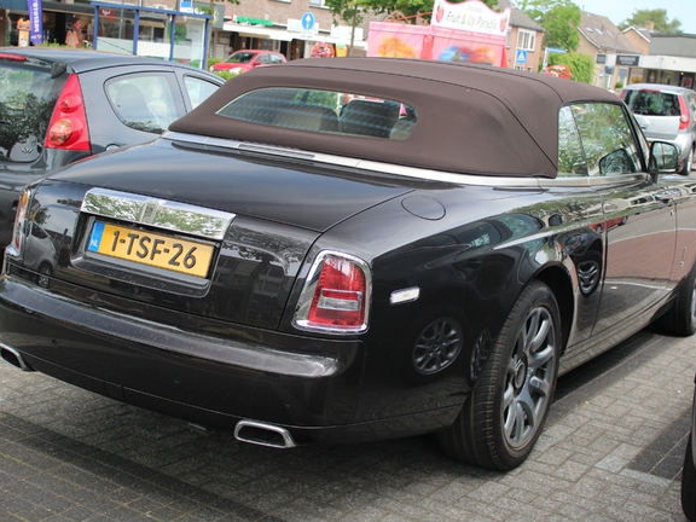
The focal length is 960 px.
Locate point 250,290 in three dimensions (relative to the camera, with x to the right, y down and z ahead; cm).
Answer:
(-32, 10, 312)

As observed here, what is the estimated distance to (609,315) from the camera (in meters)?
4.75

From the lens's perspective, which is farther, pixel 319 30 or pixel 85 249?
pixel 319 30

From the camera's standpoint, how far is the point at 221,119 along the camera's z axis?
444cm

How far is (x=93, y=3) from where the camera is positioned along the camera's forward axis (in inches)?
811

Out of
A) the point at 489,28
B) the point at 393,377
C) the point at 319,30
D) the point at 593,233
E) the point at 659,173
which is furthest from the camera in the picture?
the point at 319,30

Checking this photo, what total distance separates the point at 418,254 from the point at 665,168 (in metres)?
2.96

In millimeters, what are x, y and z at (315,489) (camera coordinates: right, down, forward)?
(-122, 871, 3647)

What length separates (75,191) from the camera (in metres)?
3.57

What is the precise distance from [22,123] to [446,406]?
13.1 feet

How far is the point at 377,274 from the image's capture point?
10.2 ft

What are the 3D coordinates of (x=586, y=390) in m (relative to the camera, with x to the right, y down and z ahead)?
(1.27, 0.69, 5.11)

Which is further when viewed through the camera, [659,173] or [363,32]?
[363,32]

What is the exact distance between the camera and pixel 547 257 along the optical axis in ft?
12.7

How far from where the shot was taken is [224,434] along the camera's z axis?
13.7 feet

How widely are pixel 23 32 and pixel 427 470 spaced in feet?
71.8

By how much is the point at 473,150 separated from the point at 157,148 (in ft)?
4.40

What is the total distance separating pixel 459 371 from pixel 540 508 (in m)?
0.63

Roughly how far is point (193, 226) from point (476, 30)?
1859 cm

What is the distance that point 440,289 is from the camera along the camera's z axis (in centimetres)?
332

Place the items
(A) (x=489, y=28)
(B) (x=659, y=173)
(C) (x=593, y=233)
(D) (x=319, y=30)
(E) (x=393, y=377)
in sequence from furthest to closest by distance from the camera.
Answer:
(D) (x=319, y=30) → (A) (x=489, y=28) → (B) (x=659, y=173) → (C) (x=593, y=233) → (E) (x=393, y=377)

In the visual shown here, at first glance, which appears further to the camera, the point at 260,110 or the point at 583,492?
the point at 260,110

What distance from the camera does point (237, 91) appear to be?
466 centimetres
